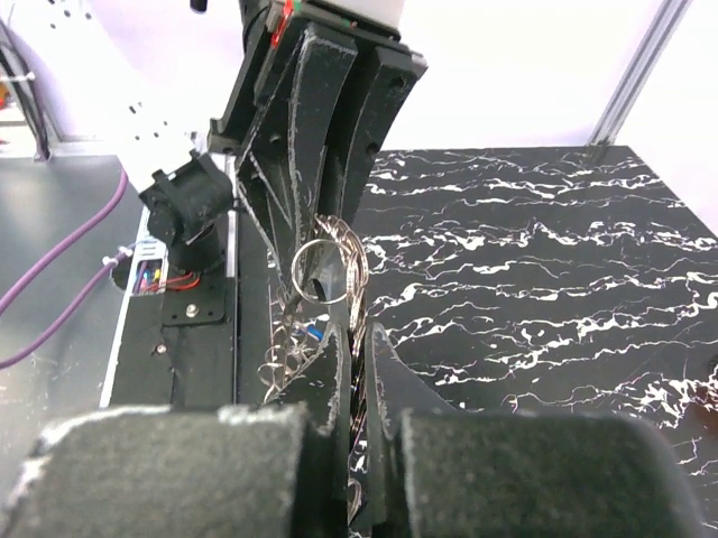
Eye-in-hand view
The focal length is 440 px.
Is the distance from the camera to the spot at (x=334, y=333) greater than the distance to the spot at (x=395, y=107)? Answer: no
How much distance separates the camera from the spot at (x=29, y=393)? Answer in a sentence. Answer: I'd estimate 0.435 meters.
How far does the spot at (x=441, y=305) lie from the point of view of this shot? Tell me briefly. Answer: Around 0.553 meters.
If you measured from the camera, would the spot at (x=635, y=235) or the spot at (x=292, y=229) be closer? Tell me briefly. Answer: The spot at (x=292, y=229), I think.
camera to the spot at (x=663, y=387) distance pls
Tell me briefly. Answer: Around 0.502 meters.
